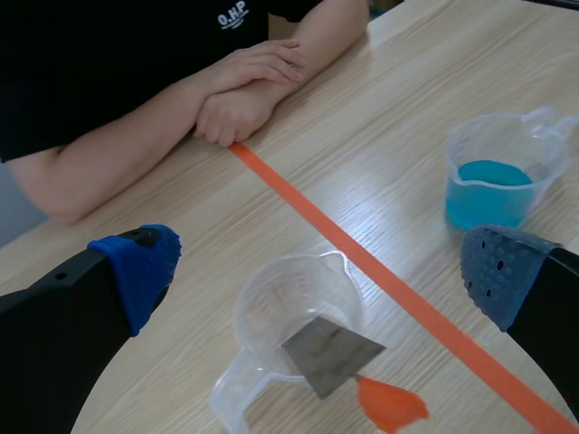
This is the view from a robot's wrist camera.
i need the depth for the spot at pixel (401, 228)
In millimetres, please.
373 mm

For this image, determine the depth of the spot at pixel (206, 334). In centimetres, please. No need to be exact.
35 cm

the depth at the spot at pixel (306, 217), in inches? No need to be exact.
16 in

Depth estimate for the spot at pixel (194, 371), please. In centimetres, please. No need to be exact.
33 cm

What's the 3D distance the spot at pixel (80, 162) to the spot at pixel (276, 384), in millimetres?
362 mm

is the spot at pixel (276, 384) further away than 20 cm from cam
yes

